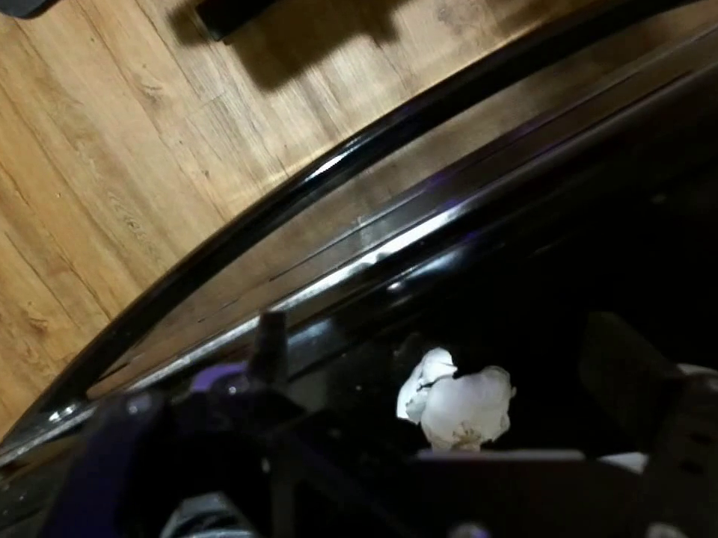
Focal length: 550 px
Does point [51, 95] lie farther from the camera than point [437, 107]? (Y/N)
Y
Does point [580, 153] lie farther from the camera than point [253, 298]? (Y/N)
N
Does point [499, 394] lie farther from the camera than point [473, 103]? (Y/N)
N
Distance of point [327, 273] from the lens?
0.325 m
